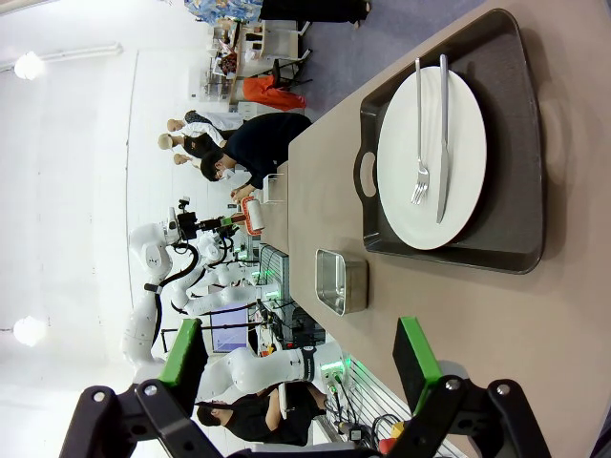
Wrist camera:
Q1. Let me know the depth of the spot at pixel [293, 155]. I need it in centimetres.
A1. 124

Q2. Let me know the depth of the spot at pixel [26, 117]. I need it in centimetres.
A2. 337

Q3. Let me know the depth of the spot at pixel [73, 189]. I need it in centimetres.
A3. 370

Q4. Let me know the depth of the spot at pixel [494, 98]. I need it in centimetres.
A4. 35

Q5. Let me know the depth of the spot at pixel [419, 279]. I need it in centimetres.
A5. 52

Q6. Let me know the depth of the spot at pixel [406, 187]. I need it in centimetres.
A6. 53

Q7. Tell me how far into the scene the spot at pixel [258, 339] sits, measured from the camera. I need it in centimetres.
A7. 307

